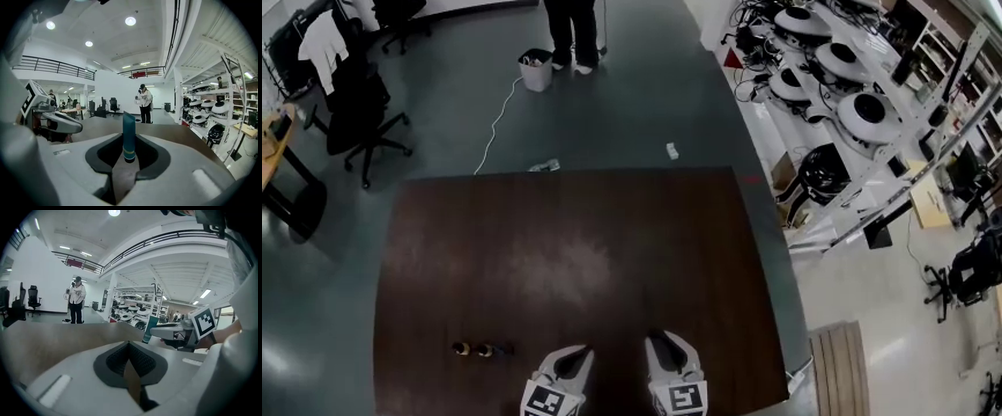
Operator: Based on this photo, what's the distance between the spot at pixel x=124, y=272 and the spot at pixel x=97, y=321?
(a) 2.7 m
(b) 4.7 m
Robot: (a) 2.7 m
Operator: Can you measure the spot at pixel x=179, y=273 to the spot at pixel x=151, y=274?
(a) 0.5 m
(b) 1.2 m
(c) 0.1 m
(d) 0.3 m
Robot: (b) 1.2 m
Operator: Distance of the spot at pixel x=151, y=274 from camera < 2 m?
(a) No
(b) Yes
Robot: (a) No
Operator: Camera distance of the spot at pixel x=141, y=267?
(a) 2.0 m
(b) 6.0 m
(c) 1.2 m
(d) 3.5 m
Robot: (a) 2.0 m
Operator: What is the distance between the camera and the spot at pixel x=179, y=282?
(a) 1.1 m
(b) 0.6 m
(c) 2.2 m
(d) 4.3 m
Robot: (c) 2.2 m
